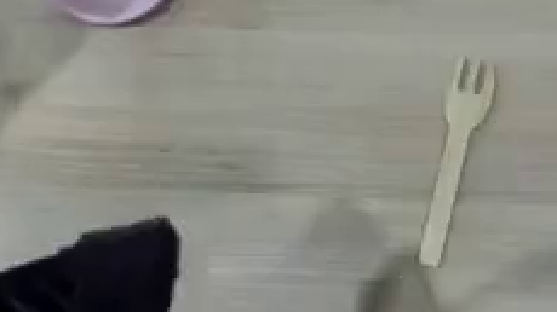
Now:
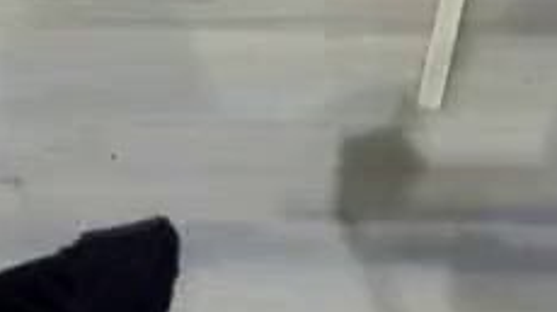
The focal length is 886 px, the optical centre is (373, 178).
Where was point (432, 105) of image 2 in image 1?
[432, 262]
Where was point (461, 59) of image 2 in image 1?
[458, 222]
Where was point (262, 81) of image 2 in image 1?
[280, 238]
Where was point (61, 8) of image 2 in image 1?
[107, 171]
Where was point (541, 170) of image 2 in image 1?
out of view
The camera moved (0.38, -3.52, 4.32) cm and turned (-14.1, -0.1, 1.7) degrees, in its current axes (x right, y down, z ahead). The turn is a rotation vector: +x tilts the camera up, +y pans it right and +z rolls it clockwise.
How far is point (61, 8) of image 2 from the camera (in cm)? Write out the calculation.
Same point in image 1: (107, 171)
Lens distortion: small
Without the rotation = (107, 171) rotated by (14.1, 0.1, -1.7) degrees = (97, -44)
Shift in y = -44 - 8 = -52 px
Pixels from centre = -44 - 178 = -222 px
Depth = (focal length × move down - pixels from centre × move ahead) / shift = (886 × (-3.52) - (-222) × 4.32) / (-52) = (-3118.72 - (-959.04)) / (-52) = -2159.68 / (-52) = 41.5 cm
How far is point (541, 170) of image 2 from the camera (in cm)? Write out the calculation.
Same point in image 1: out of view, so can't triangulate
Depth by eye ≈ 41.1 cm
